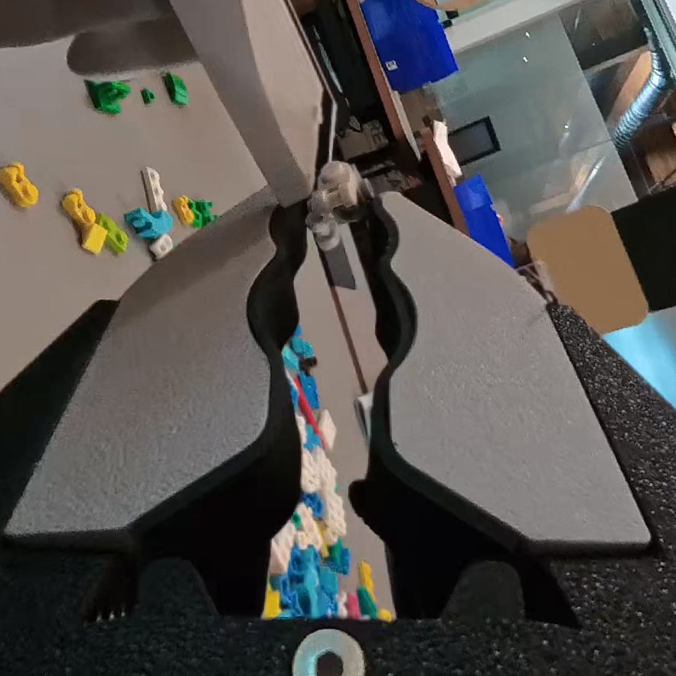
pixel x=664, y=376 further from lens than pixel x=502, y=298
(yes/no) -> yes
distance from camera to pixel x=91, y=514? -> Roughly 6.8 cm.
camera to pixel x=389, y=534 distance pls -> Around 8.1 cm.
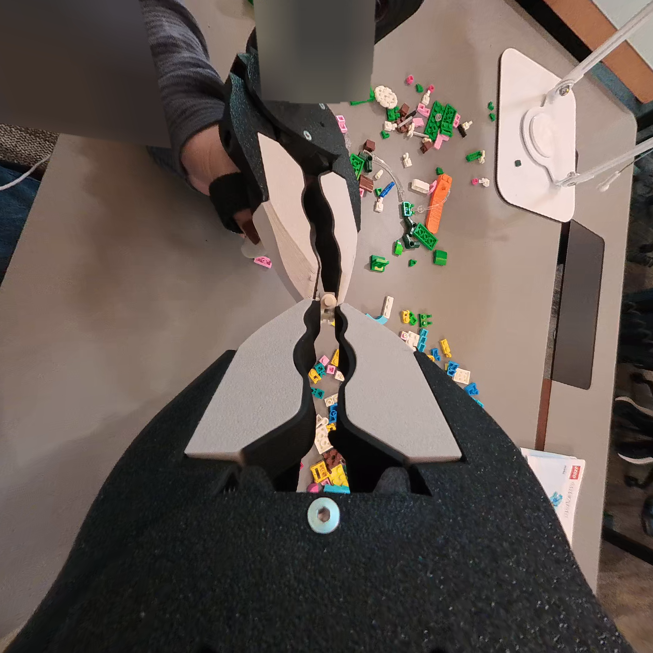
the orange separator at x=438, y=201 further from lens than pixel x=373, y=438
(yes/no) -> yes
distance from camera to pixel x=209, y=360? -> Roughly 23.6 cm.
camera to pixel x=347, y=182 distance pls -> Around 18.4 cm.
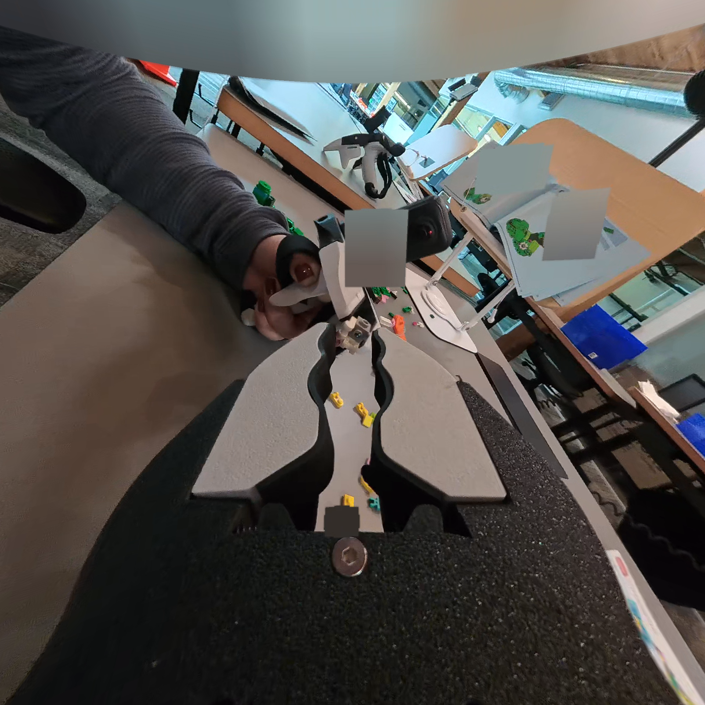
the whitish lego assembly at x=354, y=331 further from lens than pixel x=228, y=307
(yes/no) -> no
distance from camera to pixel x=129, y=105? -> Roughly 24.4 cm.
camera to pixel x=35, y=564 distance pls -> Around 11.3 cm.
